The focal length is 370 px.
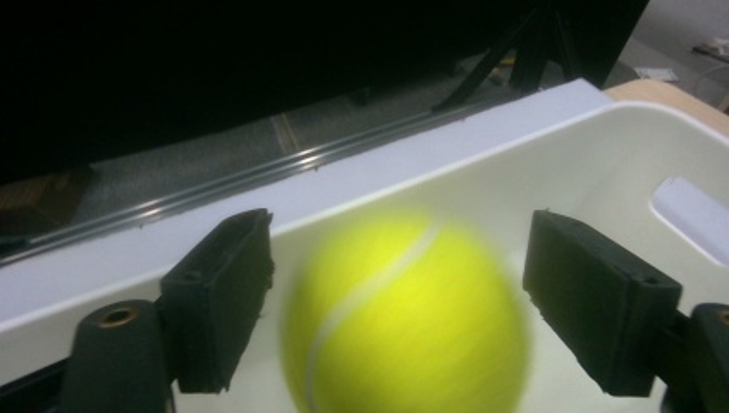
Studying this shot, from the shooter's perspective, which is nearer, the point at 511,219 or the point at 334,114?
the point at 511,219

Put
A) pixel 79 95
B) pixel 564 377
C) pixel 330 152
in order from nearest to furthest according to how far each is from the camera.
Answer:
pixel 564 377 < pixel 79 95 < pixel 330 152

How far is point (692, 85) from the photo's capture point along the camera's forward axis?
1417mm

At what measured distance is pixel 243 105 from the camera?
44.36 inches

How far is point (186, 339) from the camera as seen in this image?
6.4 centimetres

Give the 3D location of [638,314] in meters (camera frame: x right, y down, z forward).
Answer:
(0.047, 0.018, 0.064)

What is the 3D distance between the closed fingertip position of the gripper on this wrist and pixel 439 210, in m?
0.04

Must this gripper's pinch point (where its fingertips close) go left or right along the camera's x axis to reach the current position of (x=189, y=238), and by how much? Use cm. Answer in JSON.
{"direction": "left", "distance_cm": 11.6}

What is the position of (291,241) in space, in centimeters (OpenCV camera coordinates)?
(-2.4, 1.2, 12.7)

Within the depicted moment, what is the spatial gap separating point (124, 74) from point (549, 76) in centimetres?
144.3

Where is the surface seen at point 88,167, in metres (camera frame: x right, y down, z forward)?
(-0.941, -0.136, 1.269)

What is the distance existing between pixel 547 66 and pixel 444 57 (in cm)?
47.6

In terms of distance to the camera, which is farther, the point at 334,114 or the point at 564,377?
the point at 334,114

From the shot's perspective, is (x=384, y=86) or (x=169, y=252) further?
(x=384, y=86)

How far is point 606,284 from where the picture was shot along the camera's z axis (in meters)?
0.07

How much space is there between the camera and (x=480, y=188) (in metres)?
0.15

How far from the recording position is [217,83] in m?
1.04

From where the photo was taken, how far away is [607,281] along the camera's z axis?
0.07 meters

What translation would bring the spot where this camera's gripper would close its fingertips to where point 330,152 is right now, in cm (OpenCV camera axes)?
(-11.7, -19.5, 115.1)

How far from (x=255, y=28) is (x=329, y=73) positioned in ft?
0.86

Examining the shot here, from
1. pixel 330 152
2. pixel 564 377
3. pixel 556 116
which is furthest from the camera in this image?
pixel 330 152

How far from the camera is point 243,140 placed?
1.35m

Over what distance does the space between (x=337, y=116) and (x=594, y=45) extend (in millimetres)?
875

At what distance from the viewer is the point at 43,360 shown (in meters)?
0.12

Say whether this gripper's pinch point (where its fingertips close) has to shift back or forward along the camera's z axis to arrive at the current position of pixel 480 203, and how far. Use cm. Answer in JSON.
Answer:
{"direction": "forward", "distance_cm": 4.6}

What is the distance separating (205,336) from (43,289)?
21.9cm

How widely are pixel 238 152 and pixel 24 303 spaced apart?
1156 mm
